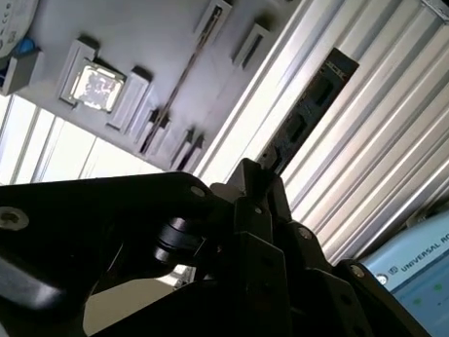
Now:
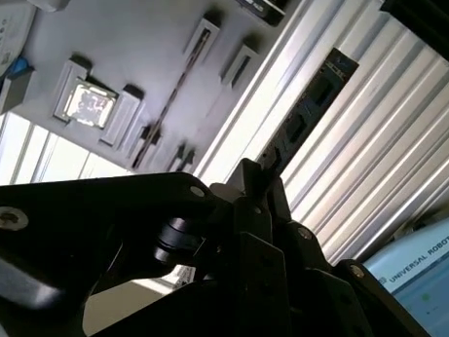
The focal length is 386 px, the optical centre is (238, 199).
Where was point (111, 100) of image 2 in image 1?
[119, 83]
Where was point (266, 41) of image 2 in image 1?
[278, 20]
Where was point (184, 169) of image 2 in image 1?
[191, 158]
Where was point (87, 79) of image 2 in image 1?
[94, 60]
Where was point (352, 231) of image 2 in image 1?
[362, 219]
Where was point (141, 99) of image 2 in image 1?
[150, 82]
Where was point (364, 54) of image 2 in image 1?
[378, 35]
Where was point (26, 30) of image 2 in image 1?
[33, 8]
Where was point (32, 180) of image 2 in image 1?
[36, 170]
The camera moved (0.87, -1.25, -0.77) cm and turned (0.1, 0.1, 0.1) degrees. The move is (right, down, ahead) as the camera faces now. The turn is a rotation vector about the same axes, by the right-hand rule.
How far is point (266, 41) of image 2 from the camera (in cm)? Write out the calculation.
Same point in image 1: (278, 20)
Lens distortion: small
Corrected for the turn = (278, 20) rotated by (-0.1, -0.1, -0.1) degrees = (277, 21)
Parallax in y = 21 - 41 = -20 px
Pixels from centre = 21 - 199 = -178 px
Depth = (focal length × move down - pixels from centre × move ahead) / parallax = (386 × (-1.25) - (-178) × (-0.77)) / (-20) = (-482.5 - 137.06) / (-20) = -619.56 / (-20) = 31.0 cm
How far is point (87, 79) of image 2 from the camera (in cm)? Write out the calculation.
Same point in image 1: (94, 60)
Lens distortion: small
Corrected for the turn = (94, 60) rotated by (-0.1, -0.1, -0.1) degrees = (93, 61)
Parallax in y = 61 - 79 = -18 px
Pixels from centre = 61 - 199 = -138 px
Depth = (focal length × move down - pixels from centre × move ahead) / parallax = (386 × (-1.25) - (-138) × (-0.77)) / (-18) = (-482.5 - 106.26) / (-18) = -588.76 / (-18) = 32.7 cm
